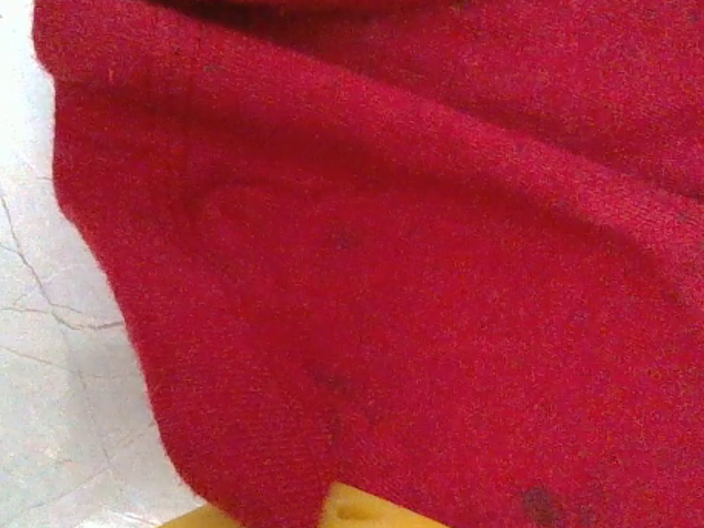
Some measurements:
the spot at pixel [139, 522] depth estimate (meters) ... 0.12
camera-to-spot at pixel [206, 52] distance (meters) ... 0.10
range to the spot at pixel [368, 42] (meters) ... 0.12
straight-line distance the spot at pixel [206, 52] to the spot at pixel [108, 339] (meters) ... 0.06
the spot at pixel [108, 339] depth (meters) ... 0.12
the spot at pixel [397, 270] observed depth (meters) ... 0.13
